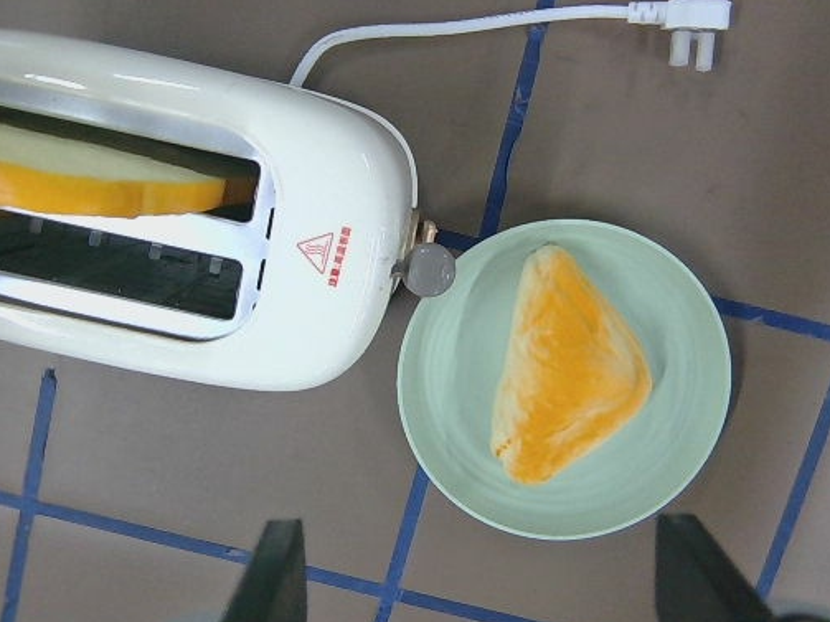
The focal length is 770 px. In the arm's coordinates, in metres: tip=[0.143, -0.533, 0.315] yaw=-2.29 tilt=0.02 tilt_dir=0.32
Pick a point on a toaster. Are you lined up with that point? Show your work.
Toaster: pixel (261, 296)
Going straight down, the gripper lands at: (449, 316)
Error right in the image: about -0.079 m
Error up in the image: about 0.034 m
Image right, in the arm's axes = (cos(yaw), sin(yaw)) = (cos(-2.29), sin(-2.29)) = (-0.659, -0.752)
Image up, in the arm's axes = (-sin(yaw), cos(yaw)) = (0.752, -0.659)
Move = error right * image right + error up * image up = -0.079 * (-0.659, -0.752) + 0.034 * (0.752, -0.659) = (0.078, 0.037) m
Target = tip + move = (0.143, -0.533) + (0.078, 0.037) = (0.221, -0.496) m
Distance to move = sqrt(0.078^2 + 0.037^2) = 0.086 m
Lined up (within 0.02 m)? 0.086 >= 0.02, so no
